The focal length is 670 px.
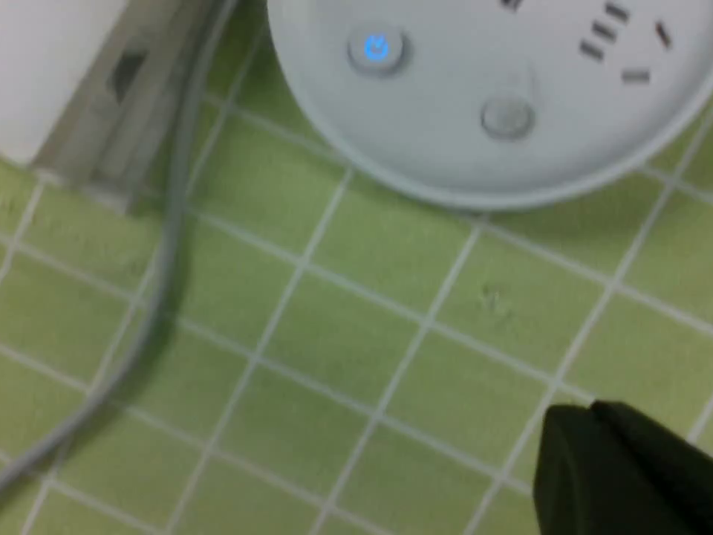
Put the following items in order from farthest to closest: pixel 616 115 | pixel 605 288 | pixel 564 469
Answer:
1. pixel 605 288
2. pixel 616 115
3. pixel 564 469

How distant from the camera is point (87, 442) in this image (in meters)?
0.24

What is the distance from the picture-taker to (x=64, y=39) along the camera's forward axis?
189mm

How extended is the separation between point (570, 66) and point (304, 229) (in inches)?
3.84

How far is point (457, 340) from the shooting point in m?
0.23

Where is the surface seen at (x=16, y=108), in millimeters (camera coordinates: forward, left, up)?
(192, 97, 45)

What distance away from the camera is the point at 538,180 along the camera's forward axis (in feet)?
0.65

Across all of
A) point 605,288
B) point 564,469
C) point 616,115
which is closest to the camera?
point 564,469

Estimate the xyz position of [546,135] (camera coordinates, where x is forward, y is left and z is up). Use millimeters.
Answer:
(194, -54, 37)

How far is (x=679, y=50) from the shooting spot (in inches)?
7.50

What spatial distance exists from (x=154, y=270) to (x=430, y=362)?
0.10 m

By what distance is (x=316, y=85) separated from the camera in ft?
0.65

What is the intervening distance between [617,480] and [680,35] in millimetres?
147

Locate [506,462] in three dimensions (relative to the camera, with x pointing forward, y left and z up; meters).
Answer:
(0.234, -0.052, -0.068)

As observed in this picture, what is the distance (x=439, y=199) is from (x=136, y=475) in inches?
5.79

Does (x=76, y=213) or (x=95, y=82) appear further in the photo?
(x=76, y=213)

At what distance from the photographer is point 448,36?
0.19 metres

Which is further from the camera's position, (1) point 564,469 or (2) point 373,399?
(2) point 373,399

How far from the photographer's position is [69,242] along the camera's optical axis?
0.24 m

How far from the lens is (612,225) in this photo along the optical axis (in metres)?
0.23

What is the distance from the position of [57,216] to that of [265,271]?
0.08 meters

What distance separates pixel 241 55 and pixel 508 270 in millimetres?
116
